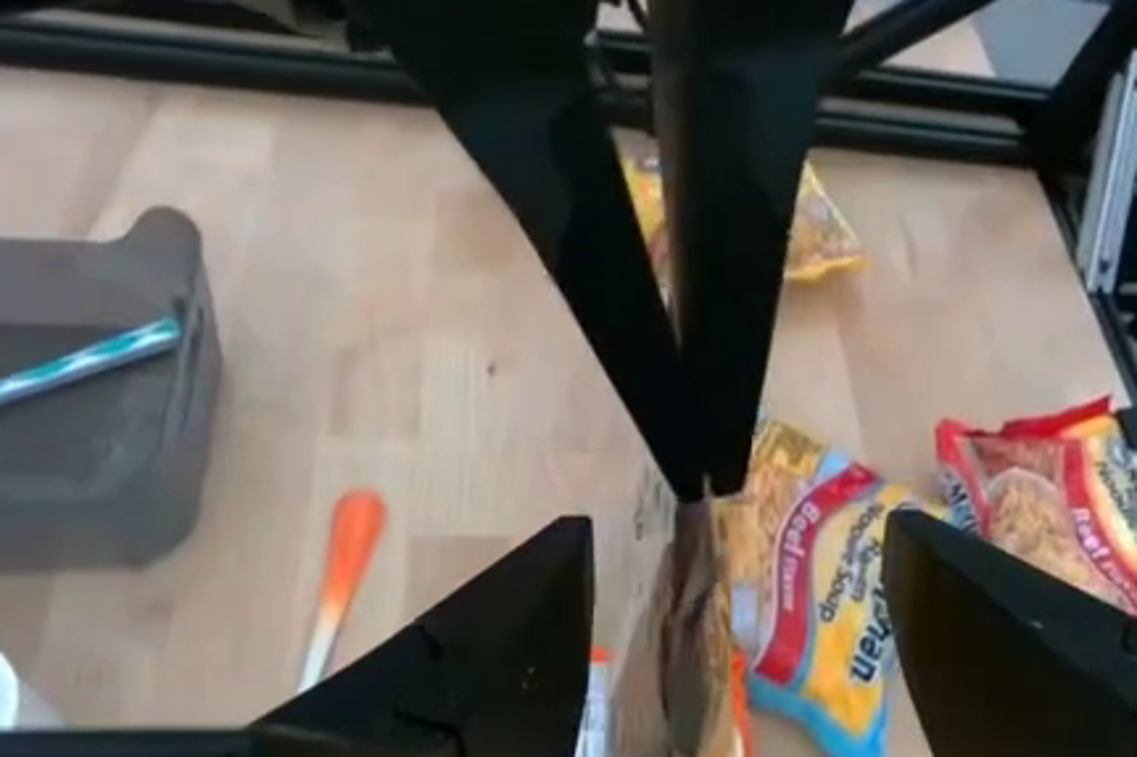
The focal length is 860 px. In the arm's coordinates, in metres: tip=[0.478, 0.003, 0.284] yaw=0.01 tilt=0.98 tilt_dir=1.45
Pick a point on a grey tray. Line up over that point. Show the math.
Grey tray: at (40, 410)
Where the gripper would land: (729, 544)
Offset right in the image ≈ -0.241 m
Offset up in the image ≈ 0.166 m
Image right, in the arm's axes = (cos(yaw), sin(yaw)) = (cos(0.01), sin(0.01)) = (1.000, 0.010)
Image up, in the arm's axes = (-sin(yaw), cos(yaw)) = (-0.010, 1.000)
Move = offset right * image right + offset up * image up = -0.241 * (1.000, 0.010) + 0.166 * (-0.010, 1.000) = (-0.243, 0.164) m
New position = tip + move = (0.478, 0.003) + (-0.243, 0.164) = (0.235, 0.167) m
Distance to move = sqrt((-0.243)^2 + 0.164^2) = 0.293 m
Lined up before moving (within 0.02 m)? 0.293 >= 0.02, so no
